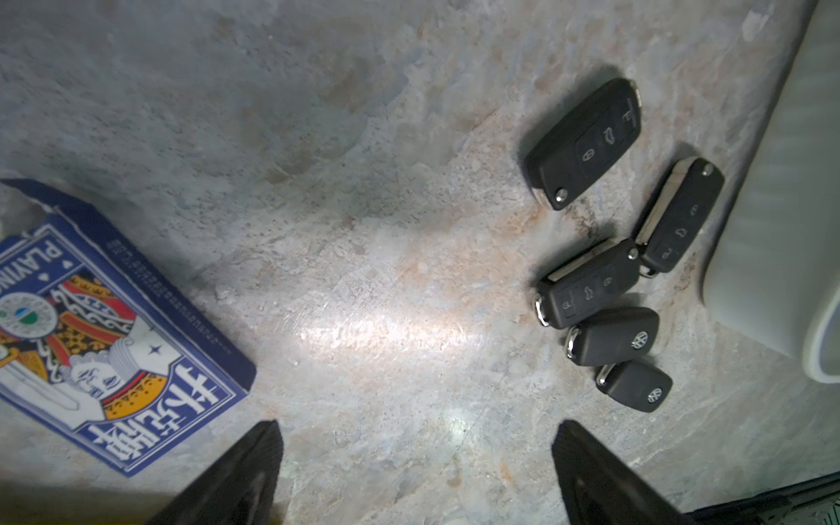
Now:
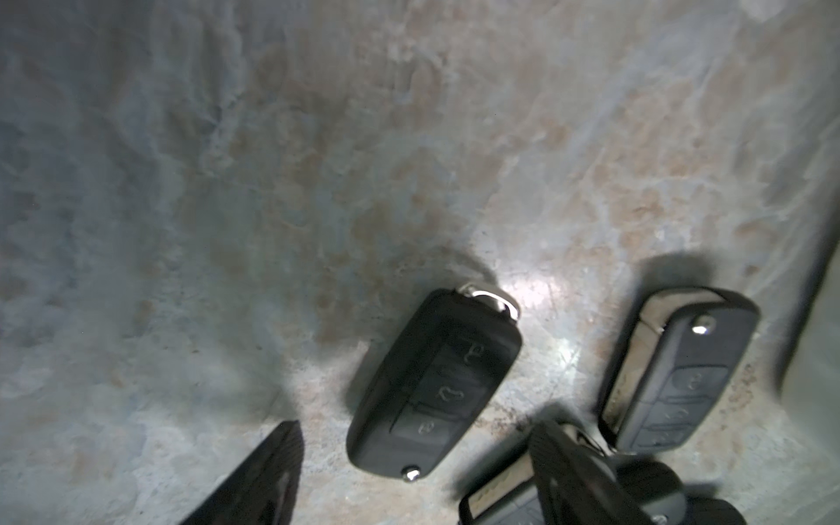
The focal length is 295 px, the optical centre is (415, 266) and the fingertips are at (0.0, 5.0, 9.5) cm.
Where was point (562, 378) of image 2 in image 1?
[622, 204]
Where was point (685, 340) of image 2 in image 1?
[697, 178]
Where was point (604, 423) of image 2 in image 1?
[637, 244]
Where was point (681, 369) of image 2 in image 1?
[691, 197]
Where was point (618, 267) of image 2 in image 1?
[669, 137]
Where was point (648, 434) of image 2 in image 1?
[663, 246]
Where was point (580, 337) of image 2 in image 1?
[640, 176]
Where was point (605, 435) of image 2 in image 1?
[639, 248]
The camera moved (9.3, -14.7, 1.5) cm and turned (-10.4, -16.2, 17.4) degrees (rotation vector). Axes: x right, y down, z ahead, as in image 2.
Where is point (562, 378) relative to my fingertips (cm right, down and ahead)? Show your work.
Match in image 1: (622, 204)
Lens distortion: small
Without the rotation = (622, 204) rotated by (10.4, 16.2, -17.4) degrees = (758, 14)
Disparity in y = 14 − 378 = -364 px
Pixels from centre = 14 − 266 = -252 px
Depth = (focal length × move down − pixels from centre × move ahead) ÷ disparity = (295 × (-14.7) − (-252) × 1.5) ÷ (-364) = (-4336.5 − (-378)) ÷ (-364) = -3958.5 ÷ (-364) = 10.9 cm
Right of the camera ≈ 5.5 cm
Down from the camera ≈ 3.9 cm
Offset = (right, down, depth) − fingertips = (5.5, 3.9, 10.9) − (0.0, 5.0, 9.5) = (5.5, -1.1, 1.4) cm
Would closing now pinch that exact spot? no
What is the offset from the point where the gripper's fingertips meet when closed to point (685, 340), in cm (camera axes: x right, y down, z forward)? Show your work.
Match in image 1: (697, 178)
Lens distortion: small
Without the rotation = (697, 178) rotated by (10.4, 16.2, -17.4) degrees = (905, -94)
Disparity in y = -94 − 340 = -434 px
Pixels from centre = -94 − 266 = -360 px
Depth = (focal length × move down − pixels from centre × move ahead) ÷ disparity = (295 × (-14.7) − (-360) × 1.5) ÷ (-434) = (-4336.5 − (-540)) ÷ (-434) = -3796.5 ÷ (-434) = 8.7 cm
Right of the camera = (x − centre x) × depth ÷ focal length = (685 − 415) × 8.7 ÷ 295 = 8.0 cm
Down from the camera = (y − centre y) × depth ÷ focal length = (340 − 266) × 8.7 ÷ 295 = 2.2 cm
Offset = (right, down, depth) − fingertips = (8.0, 2.2, 8.7) − (0.0, 5.0, 9.5) = (8.0, -2.8, -0.8) cm
Would closing now pinch that exact spot? no
